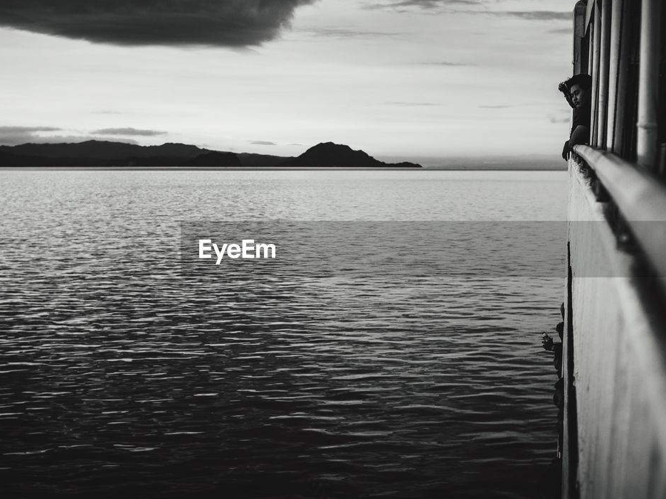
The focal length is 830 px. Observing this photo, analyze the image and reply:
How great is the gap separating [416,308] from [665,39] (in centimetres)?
2091

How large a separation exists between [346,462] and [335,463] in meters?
0.17

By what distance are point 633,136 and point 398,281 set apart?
25.0 meters

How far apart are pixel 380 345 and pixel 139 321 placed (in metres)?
7.05

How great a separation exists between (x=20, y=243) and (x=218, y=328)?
3005 centimetres

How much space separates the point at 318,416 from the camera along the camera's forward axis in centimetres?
1416

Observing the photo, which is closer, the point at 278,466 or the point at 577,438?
the point at 577,438

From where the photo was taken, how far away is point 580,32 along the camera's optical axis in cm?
1992

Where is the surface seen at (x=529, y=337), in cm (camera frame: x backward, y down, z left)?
(-1998, 211, -469)

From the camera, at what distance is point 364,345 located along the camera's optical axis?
19.2 meters

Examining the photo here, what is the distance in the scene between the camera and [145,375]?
16.6m

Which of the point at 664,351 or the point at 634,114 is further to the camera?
the point at 634,114

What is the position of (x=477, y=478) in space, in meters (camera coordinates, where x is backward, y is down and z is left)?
(-11.99, 3.29, -2.07)

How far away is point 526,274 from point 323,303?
10.9m

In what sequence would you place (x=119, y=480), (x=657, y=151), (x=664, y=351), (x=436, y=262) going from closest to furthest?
(x=664, y=351), (x=657, y=151), (x=119, y=480), (x=436, y=262)

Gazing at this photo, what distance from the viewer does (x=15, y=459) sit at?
40.0 feet

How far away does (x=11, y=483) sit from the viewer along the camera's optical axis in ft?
37.4

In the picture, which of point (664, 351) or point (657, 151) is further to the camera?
point (657, 151)

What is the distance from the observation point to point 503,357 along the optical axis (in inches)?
707

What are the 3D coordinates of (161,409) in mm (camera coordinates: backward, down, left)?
(-14471, 2807, 3006)

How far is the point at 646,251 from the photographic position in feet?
4.90

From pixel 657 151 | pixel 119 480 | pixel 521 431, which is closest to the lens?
pixel 657 151

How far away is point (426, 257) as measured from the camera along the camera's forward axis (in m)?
39.5
